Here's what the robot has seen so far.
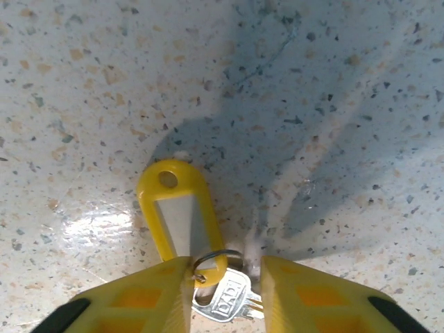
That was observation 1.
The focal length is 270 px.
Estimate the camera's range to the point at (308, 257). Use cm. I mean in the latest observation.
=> 9.8 cm from the camera.
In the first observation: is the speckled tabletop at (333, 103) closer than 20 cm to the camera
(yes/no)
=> yes
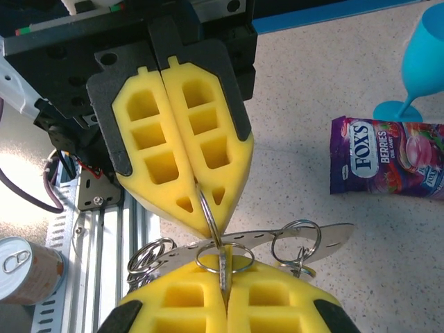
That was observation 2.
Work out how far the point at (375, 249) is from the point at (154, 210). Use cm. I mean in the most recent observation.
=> They're about 34.6 cm apart.
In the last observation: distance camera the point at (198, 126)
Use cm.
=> Depth: 10.1 cm.
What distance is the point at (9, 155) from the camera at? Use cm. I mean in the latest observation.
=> The depth is 49.4 cm.
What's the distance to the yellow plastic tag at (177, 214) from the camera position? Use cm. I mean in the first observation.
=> Roughly 8.7 cm.
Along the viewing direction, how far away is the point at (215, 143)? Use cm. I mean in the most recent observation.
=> Somewhere near 10.0 cm.
